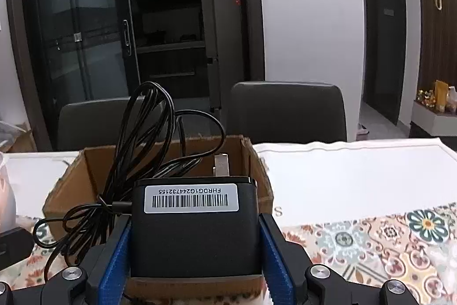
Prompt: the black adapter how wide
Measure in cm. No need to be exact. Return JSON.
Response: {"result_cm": 5}

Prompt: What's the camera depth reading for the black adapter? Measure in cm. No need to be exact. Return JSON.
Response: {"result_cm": 10}

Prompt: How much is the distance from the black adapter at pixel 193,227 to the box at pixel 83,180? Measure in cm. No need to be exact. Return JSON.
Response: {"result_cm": 30}

